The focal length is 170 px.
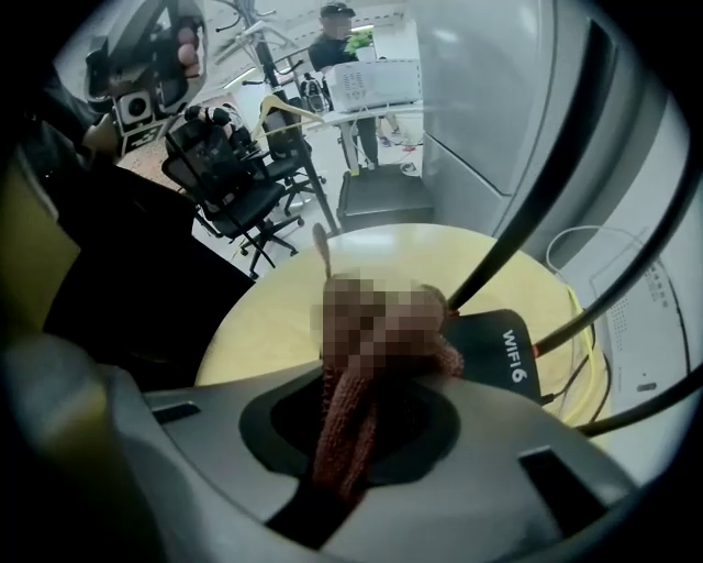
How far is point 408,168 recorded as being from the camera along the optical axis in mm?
721

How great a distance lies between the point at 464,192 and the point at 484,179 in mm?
103

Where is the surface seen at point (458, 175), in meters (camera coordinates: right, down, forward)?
(0.325, -0.318, 0.410)

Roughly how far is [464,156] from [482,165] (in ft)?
0.28

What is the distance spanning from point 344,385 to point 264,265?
1.35 meters

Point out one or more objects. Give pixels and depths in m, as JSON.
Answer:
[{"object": "reddish-brown cloth", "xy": [349, 423], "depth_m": 0.069}]

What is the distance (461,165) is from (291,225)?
1.35m

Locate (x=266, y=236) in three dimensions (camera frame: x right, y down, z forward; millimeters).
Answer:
(-689, -330, 1205)

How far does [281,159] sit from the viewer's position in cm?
124.7

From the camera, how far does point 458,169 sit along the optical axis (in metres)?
0.40

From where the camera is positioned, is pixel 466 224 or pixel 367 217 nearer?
pixel 466 224

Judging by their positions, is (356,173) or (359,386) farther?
(356,173)

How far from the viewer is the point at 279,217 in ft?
4.80

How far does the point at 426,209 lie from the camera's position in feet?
1.94

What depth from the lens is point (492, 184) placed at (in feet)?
0.95

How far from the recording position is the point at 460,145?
1.134 feet

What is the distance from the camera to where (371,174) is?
0.75m
